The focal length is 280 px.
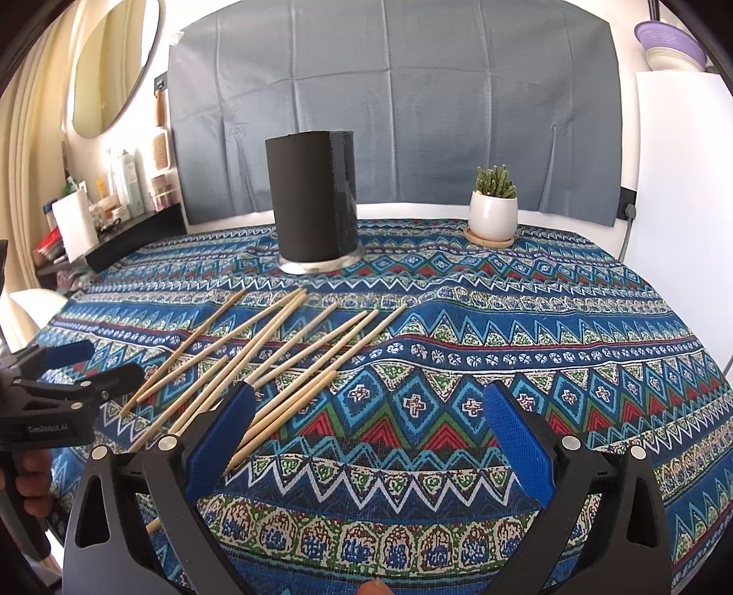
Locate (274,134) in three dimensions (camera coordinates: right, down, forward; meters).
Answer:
(-0.205, -0.384, 0.526)

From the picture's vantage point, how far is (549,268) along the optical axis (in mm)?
310

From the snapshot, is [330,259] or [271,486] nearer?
[271,486]

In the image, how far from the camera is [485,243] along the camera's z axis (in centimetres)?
38.1

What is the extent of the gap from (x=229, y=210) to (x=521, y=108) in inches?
29.09

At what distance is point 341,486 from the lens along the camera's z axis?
118 mm

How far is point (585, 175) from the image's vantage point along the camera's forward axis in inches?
18.14

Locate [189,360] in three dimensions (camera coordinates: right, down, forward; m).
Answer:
(-0.146, 0.046, 0.197)

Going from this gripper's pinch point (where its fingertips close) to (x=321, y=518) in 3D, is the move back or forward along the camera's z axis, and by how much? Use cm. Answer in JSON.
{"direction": "back", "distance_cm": 2.6}

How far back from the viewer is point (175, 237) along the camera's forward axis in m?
0.553

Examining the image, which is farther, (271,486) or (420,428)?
(420,428)

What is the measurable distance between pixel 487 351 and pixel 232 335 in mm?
213

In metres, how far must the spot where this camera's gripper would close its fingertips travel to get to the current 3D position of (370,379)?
0.046

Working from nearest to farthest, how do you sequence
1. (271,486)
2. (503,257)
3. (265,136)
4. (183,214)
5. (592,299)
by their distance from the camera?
(271,486)
(592,299)
(503,257)
(265,136)
(183,214)

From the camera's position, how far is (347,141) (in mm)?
282

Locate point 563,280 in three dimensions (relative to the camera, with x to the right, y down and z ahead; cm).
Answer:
(24.7, -3.1, 28.7)

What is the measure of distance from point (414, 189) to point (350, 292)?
15.24 inches

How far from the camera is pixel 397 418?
0.154 m

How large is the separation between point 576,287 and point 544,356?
161mm

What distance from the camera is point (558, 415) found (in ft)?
0.458

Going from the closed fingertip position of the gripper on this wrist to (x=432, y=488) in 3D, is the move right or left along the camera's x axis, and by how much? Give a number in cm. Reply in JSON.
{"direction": "right", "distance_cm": 3.2}

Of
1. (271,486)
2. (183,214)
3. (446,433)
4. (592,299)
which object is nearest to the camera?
(271,486)

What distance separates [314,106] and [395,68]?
7.47 inches

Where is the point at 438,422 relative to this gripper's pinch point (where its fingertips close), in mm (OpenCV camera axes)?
(42, 32, 22)

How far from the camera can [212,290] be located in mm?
298

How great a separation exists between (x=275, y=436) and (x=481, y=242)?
0.368 metres

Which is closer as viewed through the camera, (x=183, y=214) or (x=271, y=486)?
(x=271, y=486)
